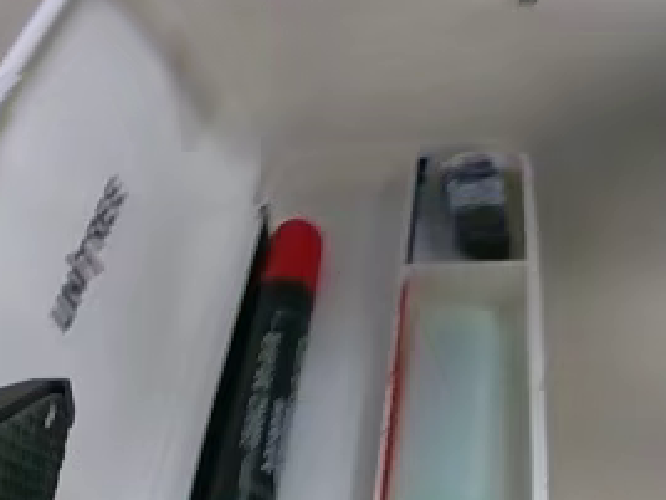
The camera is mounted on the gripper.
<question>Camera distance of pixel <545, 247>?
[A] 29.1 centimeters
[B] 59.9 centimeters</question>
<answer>[A]</answer>
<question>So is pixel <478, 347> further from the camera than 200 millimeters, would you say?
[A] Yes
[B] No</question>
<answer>[A]</answer>
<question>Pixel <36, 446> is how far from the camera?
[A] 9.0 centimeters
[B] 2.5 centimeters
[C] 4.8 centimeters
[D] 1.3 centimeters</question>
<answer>[A]</answer>
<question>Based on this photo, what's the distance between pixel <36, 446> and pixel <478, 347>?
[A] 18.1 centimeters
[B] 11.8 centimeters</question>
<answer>[A]</answer>
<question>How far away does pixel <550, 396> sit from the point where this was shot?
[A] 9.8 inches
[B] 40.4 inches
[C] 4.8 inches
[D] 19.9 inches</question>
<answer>[A]</answer>
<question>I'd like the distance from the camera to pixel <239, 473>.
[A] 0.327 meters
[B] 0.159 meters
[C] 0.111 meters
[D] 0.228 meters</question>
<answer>[D]</answer>
